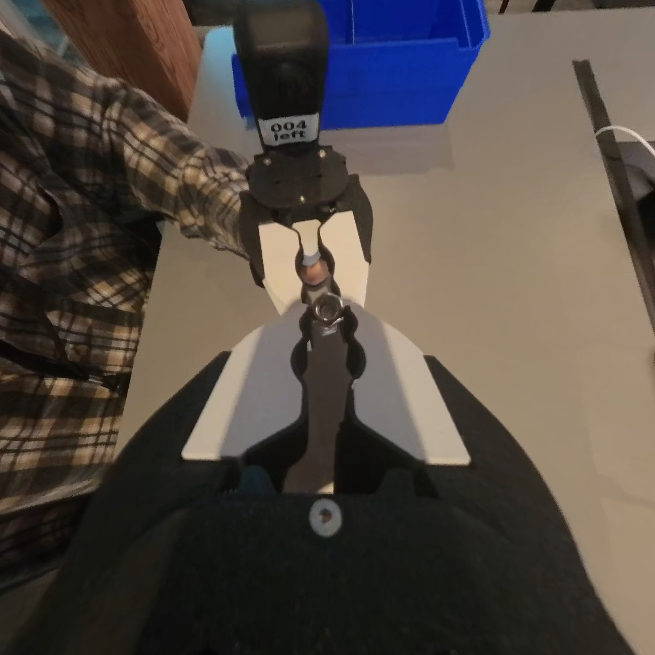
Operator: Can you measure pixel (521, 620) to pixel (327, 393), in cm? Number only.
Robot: 26.2
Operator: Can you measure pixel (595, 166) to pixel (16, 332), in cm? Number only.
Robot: 68.3
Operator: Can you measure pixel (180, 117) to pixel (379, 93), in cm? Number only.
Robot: 53.8
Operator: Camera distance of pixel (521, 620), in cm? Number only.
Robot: 3.9
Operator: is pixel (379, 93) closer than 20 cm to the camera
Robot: no
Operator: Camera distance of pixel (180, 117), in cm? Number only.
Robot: 64.0
